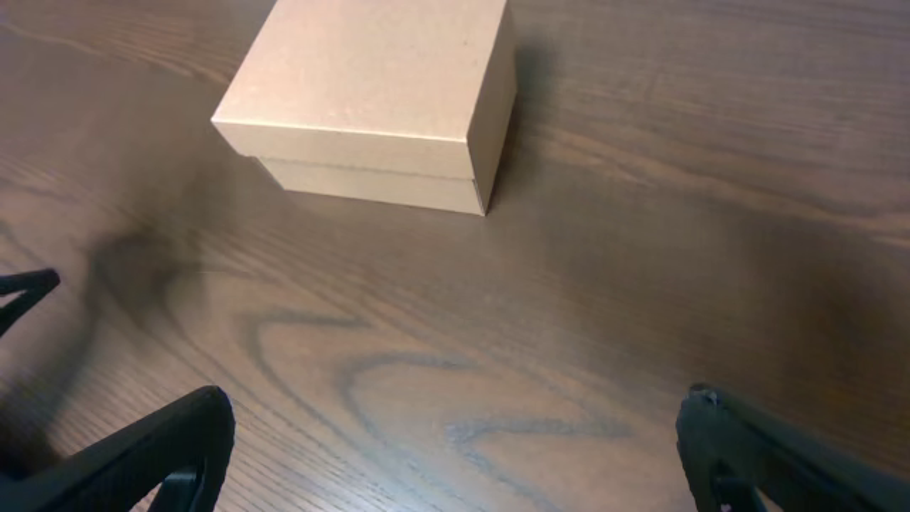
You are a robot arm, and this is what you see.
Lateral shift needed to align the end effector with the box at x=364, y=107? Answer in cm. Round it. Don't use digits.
left by six centimetres
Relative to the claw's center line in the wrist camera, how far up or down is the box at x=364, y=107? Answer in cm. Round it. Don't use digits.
up by three centimetres
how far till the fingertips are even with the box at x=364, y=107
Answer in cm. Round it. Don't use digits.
twenty-four centimetres
